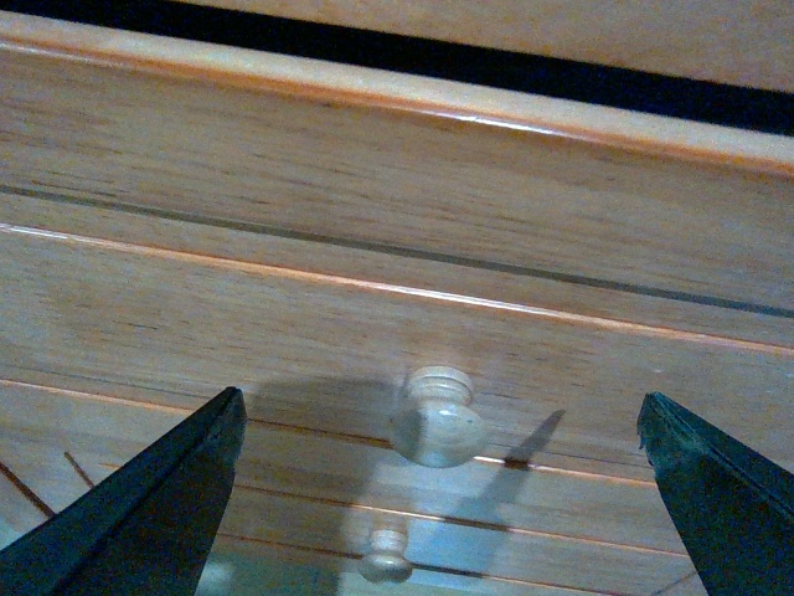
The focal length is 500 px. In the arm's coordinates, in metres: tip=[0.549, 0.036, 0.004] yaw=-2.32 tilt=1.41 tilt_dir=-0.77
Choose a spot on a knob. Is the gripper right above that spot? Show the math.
Knob: pixel (437, 421)
Spot straight below the gripper: (427, 452)
Gap right in the picture ≈ 0.002 m
Gap up in the picture ≈ 0.006 m
Picture right, in the arm's axes = (cos(yaw), sin(yaw)) = (cos(-2.32), sin(-2.32)) = (-0.681, -0.732)
Picture up, in the arm's axes = (-sin(yaw), cos(yaw)) = (0.732, -0.681)
Move = gap right × picture right + gap up × picture up = 0.002 × (-0.681, -0.732) + 0.006 × (0.732, -0.681) = (0.003, -0.006) m
Target = tip + move = (0.549, 0.036) + (0.003, -0.006) = (0.552, 0.030) m
Distance to move = √(0.003² + (-0.006)²) = 0.007 m
Lined up (within 0.02 m)? 0.007 < 0.02, so yes
